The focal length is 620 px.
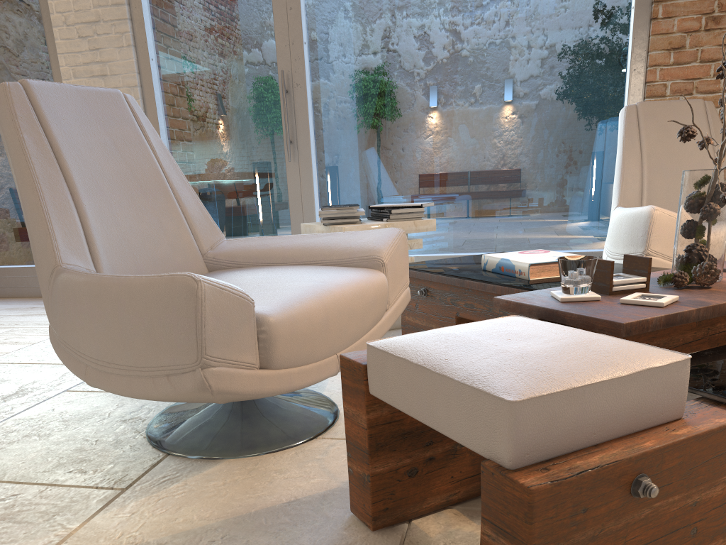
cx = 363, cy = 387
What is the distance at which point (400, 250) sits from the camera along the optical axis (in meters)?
1.94

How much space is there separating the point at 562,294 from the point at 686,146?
213cm

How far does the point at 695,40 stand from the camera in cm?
320

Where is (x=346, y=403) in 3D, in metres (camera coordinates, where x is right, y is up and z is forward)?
(-0.03, -0.03, 1.23)

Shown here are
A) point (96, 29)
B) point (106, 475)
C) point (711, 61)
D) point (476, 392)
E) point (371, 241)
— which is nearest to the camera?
point (476, 392)

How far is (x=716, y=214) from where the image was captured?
152 cm

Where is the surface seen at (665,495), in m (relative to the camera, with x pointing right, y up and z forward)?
(0.44, -0.16, 0.90)

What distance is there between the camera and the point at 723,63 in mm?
1376

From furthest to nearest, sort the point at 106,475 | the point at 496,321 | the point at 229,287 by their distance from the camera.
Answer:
1. the point at 106,475
2. the point at 229,287
3. the point at 496,321

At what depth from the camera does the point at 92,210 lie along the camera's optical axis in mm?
1753

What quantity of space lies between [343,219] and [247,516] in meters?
1.83

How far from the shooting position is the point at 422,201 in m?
3.84

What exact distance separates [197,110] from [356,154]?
108cm

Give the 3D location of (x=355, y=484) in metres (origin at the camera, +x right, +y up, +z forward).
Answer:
(-0.02, -0.20, 1.27)

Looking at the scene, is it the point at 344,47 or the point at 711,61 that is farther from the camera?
the point at 344,47

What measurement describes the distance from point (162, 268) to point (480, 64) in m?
2.53

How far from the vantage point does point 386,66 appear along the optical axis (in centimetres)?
364

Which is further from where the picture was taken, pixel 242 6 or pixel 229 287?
pixel 242 6

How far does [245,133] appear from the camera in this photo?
3.94 meters

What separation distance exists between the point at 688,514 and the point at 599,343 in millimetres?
293

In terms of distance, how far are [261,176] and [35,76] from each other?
1689mm

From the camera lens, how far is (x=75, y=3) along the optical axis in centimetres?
382
